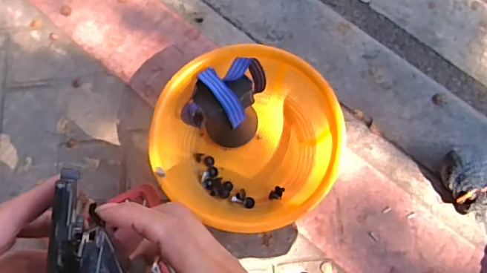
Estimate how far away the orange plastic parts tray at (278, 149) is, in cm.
67.3
